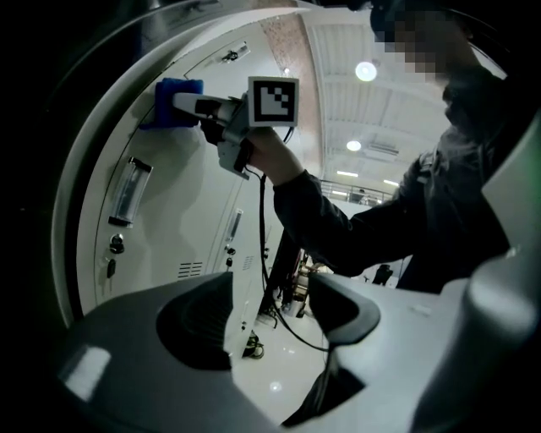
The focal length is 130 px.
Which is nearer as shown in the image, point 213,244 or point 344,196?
point 213,244

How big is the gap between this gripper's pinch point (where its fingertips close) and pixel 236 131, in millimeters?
175

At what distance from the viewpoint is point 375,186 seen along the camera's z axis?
14.855ft

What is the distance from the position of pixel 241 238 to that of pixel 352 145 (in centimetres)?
497.3

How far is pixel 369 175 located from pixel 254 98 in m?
5.98

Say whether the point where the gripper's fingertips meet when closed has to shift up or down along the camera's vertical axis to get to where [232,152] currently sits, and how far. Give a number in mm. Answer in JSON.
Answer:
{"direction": "up", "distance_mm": 149}

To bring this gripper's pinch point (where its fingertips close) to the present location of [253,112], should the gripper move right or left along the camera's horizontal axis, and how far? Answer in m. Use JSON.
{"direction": "left", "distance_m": 0.031}

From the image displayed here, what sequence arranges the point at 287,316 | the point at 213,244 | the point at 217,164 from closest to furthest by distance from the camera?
the point at 217,164
the point at 213,244
the point at 287,316

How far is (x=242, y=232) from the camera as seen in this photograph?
0.44 m

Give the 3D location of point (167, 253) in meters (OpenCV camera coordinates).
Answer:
(-0.211, 0.077, 0.211)

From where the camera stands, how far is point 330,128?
3578 mm

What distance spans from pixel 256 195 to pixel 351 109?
4350 mm

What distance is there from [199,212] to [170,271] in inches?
5.69

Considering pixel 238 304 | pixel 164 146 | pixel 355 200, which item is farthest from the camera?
pixel 355 200

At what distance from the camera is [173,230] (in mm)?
217

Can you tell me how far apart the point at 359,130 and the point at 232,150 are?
4908 millimetres

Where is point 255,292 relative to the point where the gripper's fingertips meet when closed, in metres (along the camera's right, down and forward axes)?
(-0.103, 0.394, 0.561)

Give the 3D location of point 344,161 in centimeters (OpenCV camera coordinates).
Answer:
(288.3, -213.2, 447.4)

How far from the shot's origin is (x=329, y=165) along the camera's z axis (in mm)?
4904

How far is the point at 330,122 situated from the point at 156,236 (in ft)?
16.08

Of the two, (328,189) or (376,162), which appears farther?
(328,189)

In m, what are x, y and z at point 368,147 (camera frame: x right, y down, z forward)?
(3.338, -2.341, 3.468)

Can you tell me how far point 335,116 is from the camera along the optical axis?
3.12 meters

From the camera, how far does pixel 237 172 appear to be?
0.662 ft

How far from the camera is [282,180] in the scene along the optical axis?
20.8 centimetres

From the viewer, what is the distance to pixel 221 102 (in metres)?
0.13
